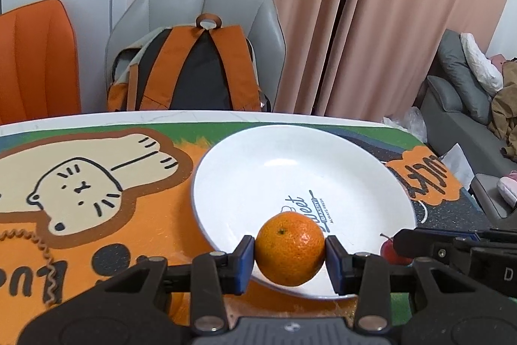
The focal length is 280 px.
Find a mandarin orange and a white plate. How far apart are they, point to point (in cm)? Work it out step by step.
Mandarin orange: pixel (290, 248), depth ~ 12.2 cm
White plate: pixel (278, 165), depth ~ 30.5 cm
Gap in the image plane ~ 4.5 cm
Depth gap = 30.5 - 12.2 = 18.3 cm
Total distance = sqrt(gap in the image plane**2 + depth gap**2) = sqrt(4.5**2 + 18.3**2) = 18.8 cm
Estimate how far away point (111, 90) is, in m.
0.529
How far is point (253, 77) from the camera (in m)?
0.603
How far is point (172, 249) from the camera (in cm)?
21.7
